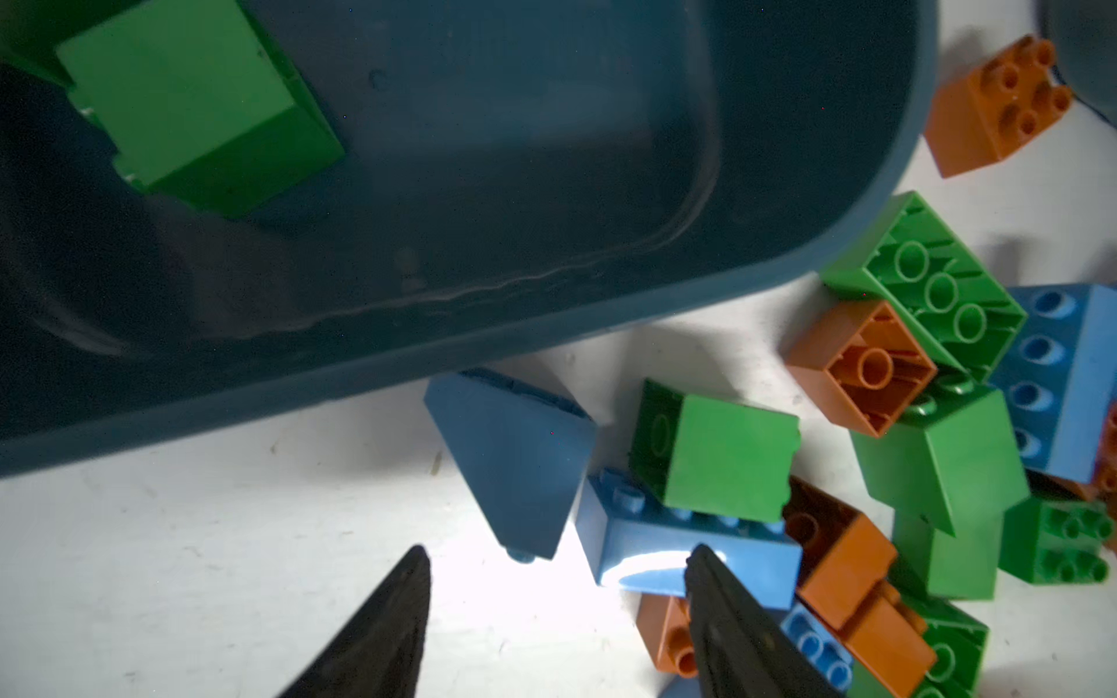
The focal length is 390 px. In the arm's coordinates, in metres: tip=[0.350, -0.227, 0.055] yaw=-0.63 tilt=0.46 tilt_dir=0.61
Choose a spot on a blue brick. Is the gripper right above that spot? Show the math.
Blue brick: pixel (637, 536)
Where the gripper would land: (543, 531)
Gap right in the picture ≈ 0.028 m
Gap up in the picture ≈ -0.004 m
Picture right, in the arm's axes = (cos(yaw), sin(yaw)) = (cos(-0.63), sin(-0.63)) = (0.808, -0.589)
Picture up, in the arm's axes = (-sin(yaw), cos(yaw)) = (0.589, 0.808)
Move = gap right × picture right + gap up × picture up = 0.028 × (0.808, -0.589) + (-0.004) × (0.589, 0.808) = (0.020, -0.020) m
Target = tip + move = (0.350, -0.227) + (0.020, -0.020) = (0.370, -0.247) m
Length of the move = √(0.020² + (-0.020)²) = 0.028 m
Lined up (within 0.02 m)? 0.028 ≥ 0.02, so no
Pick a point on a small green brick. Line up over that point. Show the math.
Small green brick: pixel (944, 471)
Where the gripper would land: (543, 531)
Gap right in the picture ≈ 0.134 m
Gap up in the picture ≈ 0.008 m
Picture right, in the arm's axes = (cos(yaw), sin(yaw)) = (cos(-0.63), sin(-0.63)) = (0.808, -0.589)
Picture up, in the arm's axes = (-sin(yaw), cos(yaw)) = (0.589, 0.808)
Move = gap right × picture right + gap up × picture up = 0.134 × (0.808, -0.589) + 0.008 × (0.589, 0.808) = (0.113, -0.072) m
Target = tip + move = (0.350, -0.227) + (0.113, -0.072) = (0.463, -0.299) m
Length of the move = √(0.113² + (-0.072)²) = 0.134 m
Lined up already (within 0.02 m)? 0.134 ≥ 0.02, so no
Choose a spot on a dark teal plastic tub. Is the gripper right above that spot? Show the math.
Dark teal plastic tub: pixel (607, 163)
Where the gripper would land: (543, 531)
Gap right in the picture ≈ 0.026 m
Gap up in the picture ≈ 0.105 m
Picture right, in the arm's axes = (cos(yaw), sin(yaw)) = (cos(-0.63), sin(-0.63)) = (0.808, -0.589)
Picture up, in the arm's axes = (-sin(yaw), cos(yaw)) = (0.589, 0.808)
Move = gap right × picture right + gap up × picture up = 0.026 × (0.808, -0.589) + 0.105 × (0.589, 0.808) = (0.083, 0.070) m
Target = tip + move = (0.350, -0.227) + (0.083, 0.070) = (0.433, -0.157) m
Length of the move = √(0.083² + 0.070²) = 0.109 m
Lined up (within 0.02 m)? 0.109 ≥ 0.02, so no
